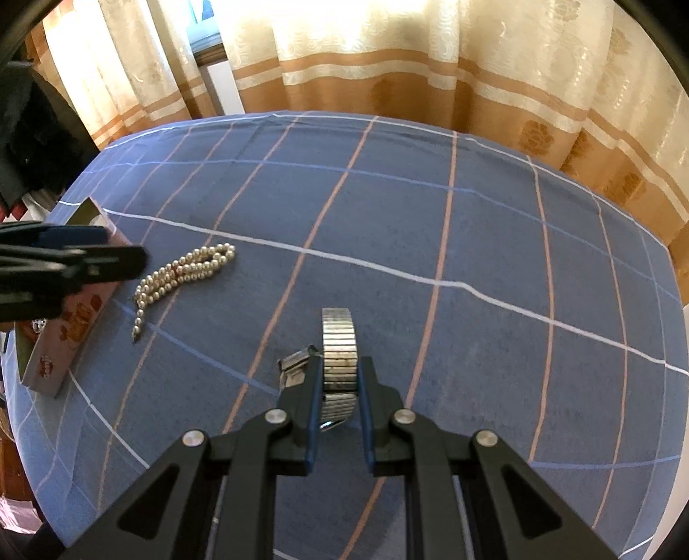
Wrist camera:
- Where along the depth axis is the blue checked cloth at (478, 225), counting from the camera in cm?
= 18.2
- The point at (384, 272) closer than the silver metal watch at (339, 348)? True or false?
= false
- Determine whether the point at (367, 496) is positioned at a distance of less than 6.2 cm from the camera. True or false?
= false
